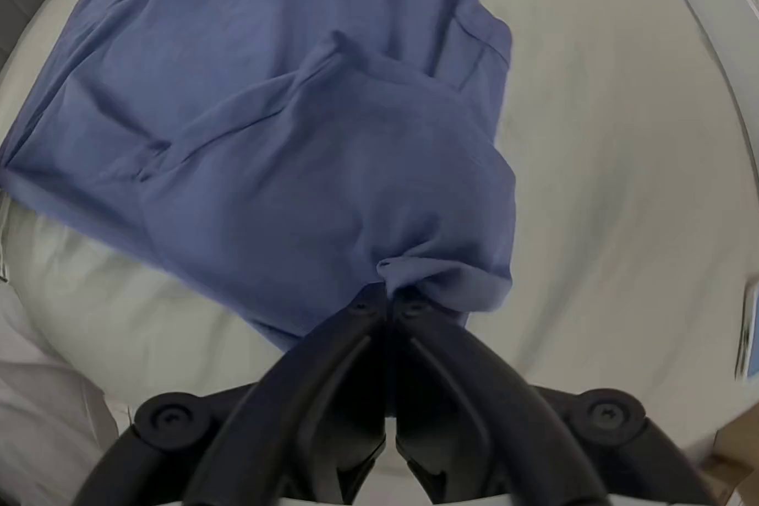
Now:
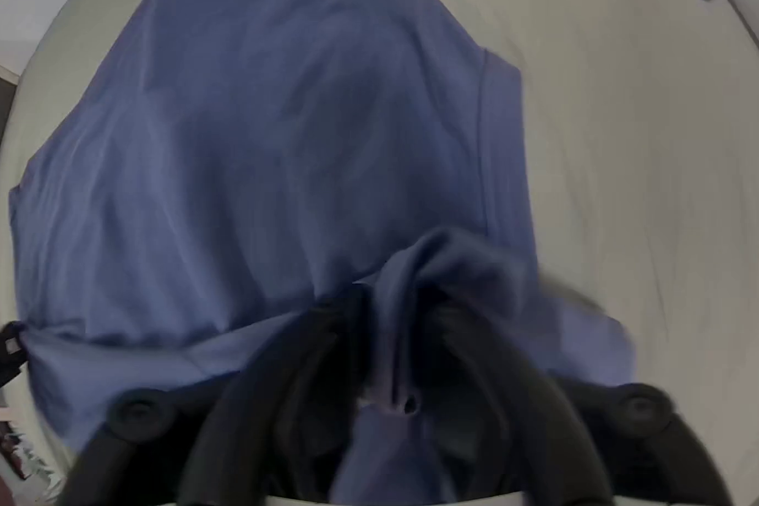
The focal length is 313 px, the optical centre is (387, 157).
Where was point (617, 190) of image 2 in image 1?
[556, 4]
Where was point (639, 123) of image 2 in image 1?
out of view
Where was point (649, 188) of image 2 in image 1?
[576, 11]
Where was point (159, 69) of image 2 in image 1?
out of view
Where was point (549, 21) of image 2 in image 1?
out of view
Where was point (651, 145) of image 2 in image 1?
out of view
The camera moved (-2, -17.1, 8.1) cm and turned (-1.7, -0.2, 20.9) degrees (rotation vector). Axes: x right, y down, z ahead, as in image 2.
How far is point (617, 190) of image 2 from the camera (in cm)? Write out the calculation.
Same point in image 1: (556, 4)
Lens distortion: too large to triangulate
Estimated depth ≈ 10.8 cm
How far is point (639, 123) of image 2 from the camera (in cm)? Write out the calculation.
Same point in image 1: out of view, so can't triangulate
Estimated depth ≈ 11.2 cm
